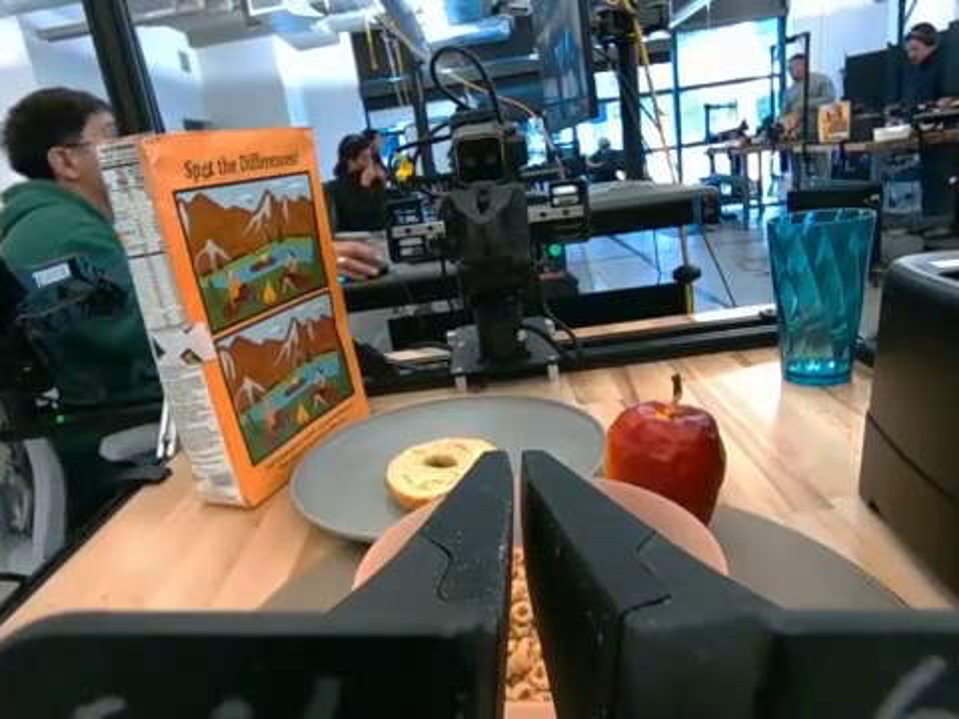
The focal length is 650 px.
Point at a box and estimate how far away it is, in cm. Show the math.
Location: (216, 198)
Edges: (202, 133), (280, 486)
Size in pixels = √((280 − 202)² + (486 − 133)²) = 362 px
Real size ≈ 30.2 cm
Distance from the camera = focal length × real size / size in pixels = 650 × 30.2 / 362 = 54.2 cm
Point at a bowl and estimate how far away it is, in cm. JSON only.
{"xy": [678, 522], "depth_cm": 33.9}
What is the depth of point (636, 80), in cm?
154.7
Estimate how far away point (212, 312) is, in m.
0.514
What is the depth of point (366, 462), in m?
0.587
